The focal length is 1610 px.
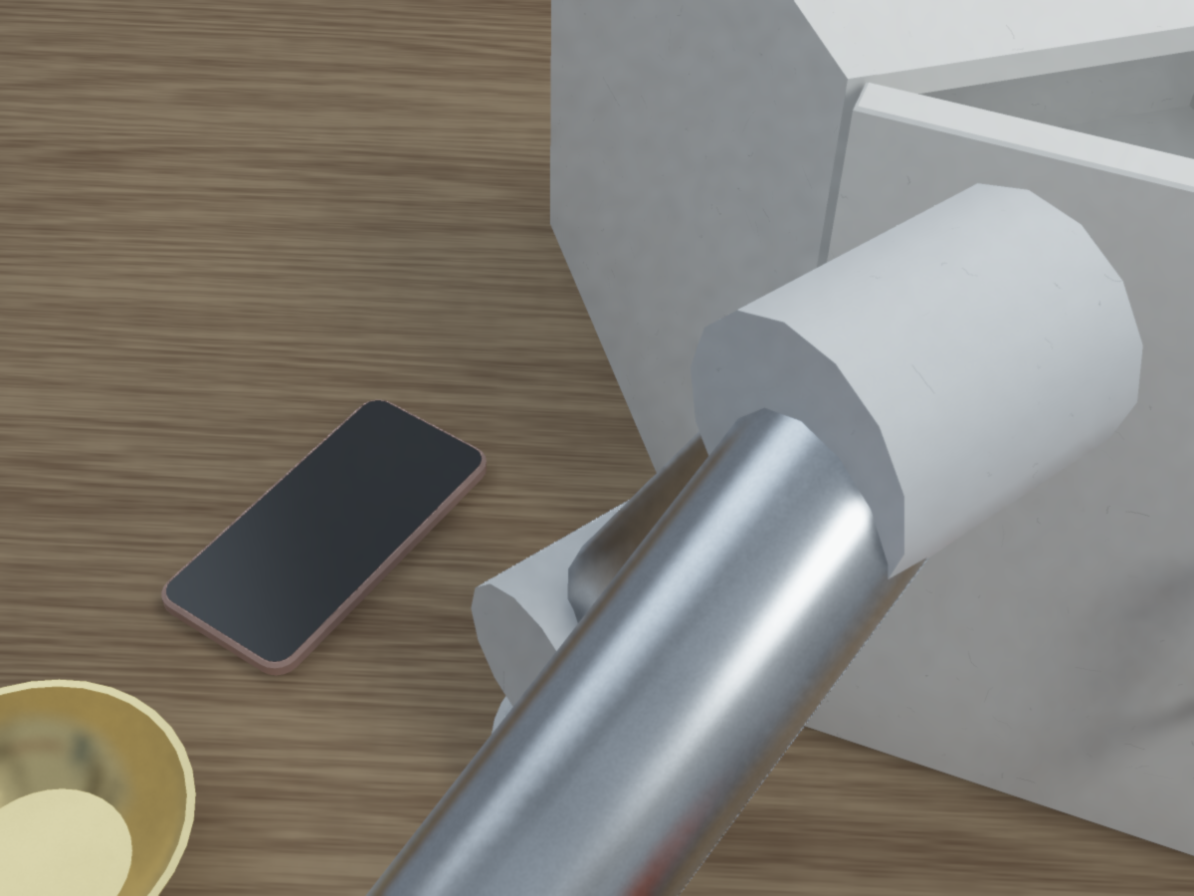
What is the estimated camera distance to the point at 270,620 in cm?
66.8

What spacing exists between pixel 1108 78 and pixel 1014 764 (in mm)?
456

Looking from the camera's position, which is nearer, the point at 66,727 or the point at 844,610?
the point at 844,610

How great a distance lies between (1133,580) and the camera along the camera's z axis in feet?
1.714

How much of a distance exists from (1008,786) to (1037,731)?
41 mm

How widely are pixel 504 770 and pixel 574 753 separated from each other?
0.62 inches

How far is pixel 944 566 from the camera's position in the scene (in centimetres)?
55.1

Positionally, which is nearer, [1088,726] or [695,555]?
[695,555]

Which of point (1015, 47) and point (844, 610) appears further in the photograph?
point (1015, 47)

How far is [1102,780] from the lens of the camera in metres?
0.600

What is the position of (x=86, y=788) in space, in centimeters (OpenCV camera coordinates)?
(-19.6, 13.1, 61.6)

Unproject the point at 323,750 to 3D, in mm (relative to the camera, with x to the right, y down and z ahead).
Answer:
(-108, 120, 636)

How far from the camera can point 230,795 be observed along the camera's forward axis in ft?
2.038

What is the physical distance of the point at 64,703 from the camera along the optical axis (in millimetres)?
613

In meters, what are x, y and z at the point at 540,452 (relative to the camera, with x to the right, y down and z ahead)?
(-0.026, 0.002, 0.748)

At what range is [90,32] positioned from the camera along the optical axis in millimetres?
974

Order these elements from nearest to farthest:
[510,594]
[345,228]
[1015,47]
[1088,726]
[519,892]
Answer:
[519,892] < [1015,47] < [510,594] < [1088,726] < [345,228]

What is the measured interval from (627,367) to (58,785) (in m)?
0.311

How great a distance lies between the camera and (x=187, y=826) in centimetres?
57.1

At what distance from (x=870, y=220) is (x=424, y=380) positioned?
0.357 meters

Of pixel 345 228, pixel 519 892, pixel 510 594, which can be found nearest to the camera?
pixel 519 892

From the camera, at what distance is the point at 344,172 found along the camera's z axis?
34.92 inches

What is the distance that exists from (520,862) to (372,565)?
387 mm
